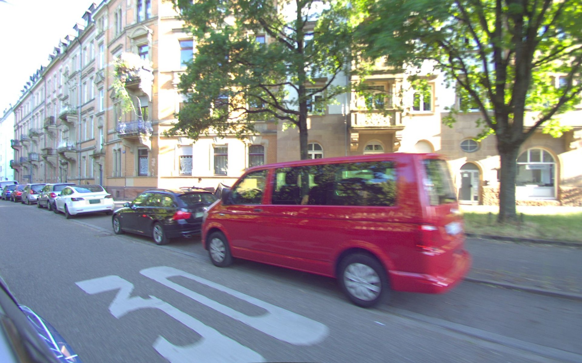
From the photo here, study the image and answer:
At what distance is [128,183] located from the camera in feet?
73.8

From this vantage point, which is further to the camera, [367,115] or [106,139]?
[106,139]

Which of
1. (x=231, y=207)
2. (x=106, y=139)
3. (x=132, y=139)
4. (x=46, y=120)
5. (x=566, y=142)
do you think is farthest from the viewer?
(x=46, y=120)

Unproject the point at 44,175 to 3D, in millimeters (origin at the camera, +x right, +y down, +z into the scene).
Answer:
(-33842, -677, 42253)

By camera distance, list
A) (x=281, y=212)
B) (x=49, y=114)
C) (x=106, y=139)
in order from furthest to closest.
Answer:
(x=49, y=114) > (x=106, y=139) > (x=281, y=212)

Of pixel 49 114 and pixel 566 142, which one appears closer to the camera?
pixel 566 142

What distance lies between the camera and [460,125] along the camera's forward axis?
18698 mm

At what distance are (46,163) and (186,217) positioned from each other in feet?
138

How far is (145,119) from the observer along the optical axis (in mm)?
22295

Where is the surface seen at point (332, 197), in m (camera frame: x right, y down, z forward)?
(0.62, 0.23, 4.12)

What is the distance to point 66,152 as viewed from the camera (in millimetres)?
30711

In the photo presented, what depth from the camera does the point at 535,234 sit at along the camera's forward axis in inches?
287

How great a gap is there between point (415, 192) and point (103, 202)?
14.3 meters

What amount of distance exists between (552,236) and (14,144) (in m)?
81.9

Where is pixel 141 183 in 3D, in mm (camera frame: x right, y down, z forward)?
(-10527, 185, 21890)

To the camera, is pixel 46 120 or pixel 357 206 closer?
pixel 357 206

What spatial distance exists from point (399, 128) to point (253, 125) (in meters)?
8.51

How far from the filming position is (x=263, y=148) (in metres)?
20.9

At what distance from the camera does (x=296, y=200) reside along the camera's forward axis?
455cm

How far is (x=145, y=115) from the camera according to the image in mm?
22205

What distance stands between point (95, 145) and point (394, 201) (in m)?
30.4

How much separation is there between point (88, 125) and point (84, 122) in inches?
85.5

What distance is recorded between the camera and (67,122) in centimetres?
3277
